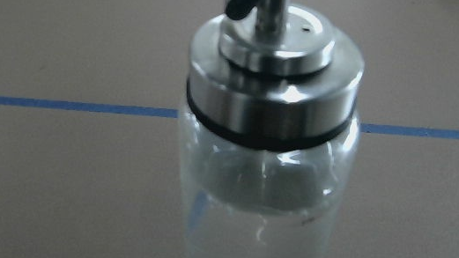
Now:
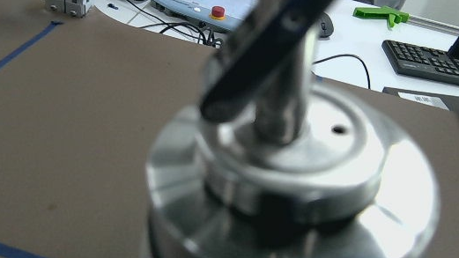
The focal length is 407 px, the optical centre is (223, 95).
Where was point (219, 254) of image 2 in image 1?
moved
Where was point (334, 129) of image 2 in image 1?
moved
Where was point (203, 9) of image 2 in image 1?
out of view
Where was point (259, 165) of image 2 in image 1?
moved
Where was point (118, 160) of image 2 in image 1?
[96, 29]
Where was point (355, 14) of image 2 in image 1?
out of view
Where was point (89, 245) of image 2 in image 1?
[84, 86]
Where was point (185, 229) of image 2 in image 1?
moved
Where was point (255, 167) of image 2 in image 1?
moved
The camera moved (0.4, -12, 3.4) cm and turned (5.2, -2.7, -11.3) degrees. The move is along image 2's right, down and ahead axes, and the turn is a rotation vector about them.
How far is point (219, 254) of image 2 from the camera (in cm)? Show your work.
Match in image 1: it moved, so can't triangulate
Depth by eye: about 12.3 cm
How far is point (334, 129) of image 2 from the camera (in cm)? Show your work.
Match in image 1: it moved, so can't triangulate
Depth by eye: about 14.0 cm
